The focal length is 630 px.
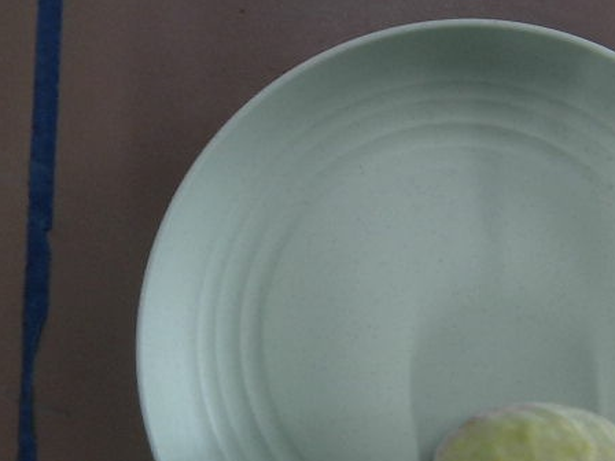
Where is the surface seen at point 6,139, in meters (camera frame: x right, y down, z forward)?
(-0.120, -0.037, 0.261)

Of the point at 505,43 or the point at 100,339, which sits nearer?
the point at 505,43

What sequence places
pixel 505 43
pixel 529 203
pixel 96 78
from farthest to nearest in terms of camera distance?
pixel 96 78 → pixel 529 203 → pixel 505 43

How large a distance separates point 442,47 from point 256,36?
0.076 metres

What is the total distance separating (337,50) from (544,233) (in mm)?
104

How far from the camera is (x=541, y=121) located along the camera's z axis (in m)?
0.232

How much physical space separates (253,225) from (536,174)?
10.9 centimetres

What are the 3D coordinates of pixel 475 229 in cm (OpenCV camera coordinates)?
(6.4, 0.0, 23.9)

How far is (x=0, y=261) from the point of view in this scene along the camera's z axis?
262 millimetres

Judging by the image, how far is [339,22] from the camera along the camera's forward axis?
24.9 centimetres

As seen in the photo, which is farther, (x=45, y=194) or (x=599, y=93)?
(x=45, y=194)

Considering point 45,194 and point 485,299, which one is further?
point 45,194

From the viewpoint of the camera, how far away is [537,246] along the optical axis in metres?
0.237

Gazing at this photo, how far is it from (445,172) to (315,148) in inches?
1.99

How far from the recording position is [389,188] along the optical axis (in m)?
0.242

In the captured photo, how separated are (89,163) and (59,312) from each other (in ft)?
0.198

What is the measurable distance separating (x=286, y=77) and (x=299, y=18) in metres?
0.046

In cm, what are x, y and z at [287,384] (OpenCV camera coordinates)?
(-0.8, 5.9, 24.7)

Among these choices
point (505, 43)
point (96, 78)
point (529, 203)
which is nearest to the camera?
point (505, 43)

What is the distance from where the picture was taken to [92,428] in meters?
0.261

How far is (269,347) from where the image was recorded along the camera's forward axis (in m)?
0.246

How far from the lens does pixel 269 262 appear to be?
0.244m

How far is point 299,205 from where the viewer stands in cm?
24.2
